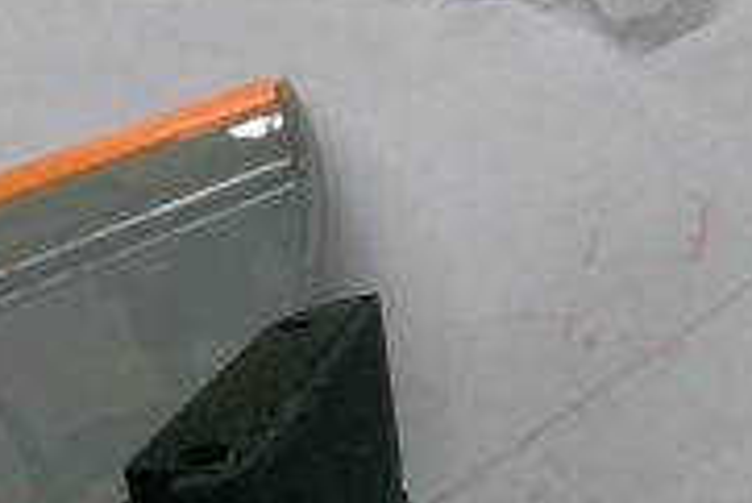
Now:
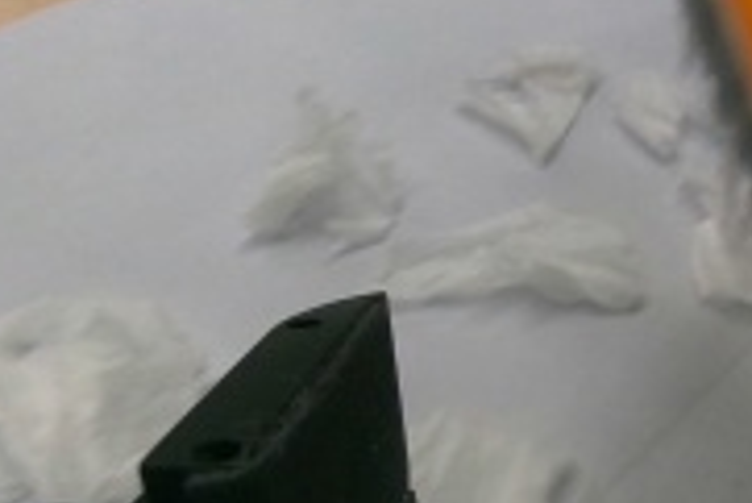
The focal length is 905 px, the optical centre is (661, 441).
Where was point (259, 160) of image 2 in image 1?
out of view
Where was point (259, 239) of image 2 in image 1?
out of view
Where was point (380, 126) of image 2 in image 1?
out of view
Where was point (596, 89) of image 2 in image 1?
out of view
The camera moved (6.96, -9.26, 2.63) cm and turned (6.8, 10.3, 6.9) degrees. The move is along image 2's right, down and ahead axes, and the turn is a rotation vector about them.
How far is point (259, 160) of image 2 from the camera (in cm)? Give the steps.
In image 1: out of view, so can't triangulate
Depth by eye: about 28.5 cm
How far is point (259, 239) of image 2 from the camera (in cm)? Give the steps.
In image 1: out of view, so can't triangulate
Depth by eye: about 26.4 cm
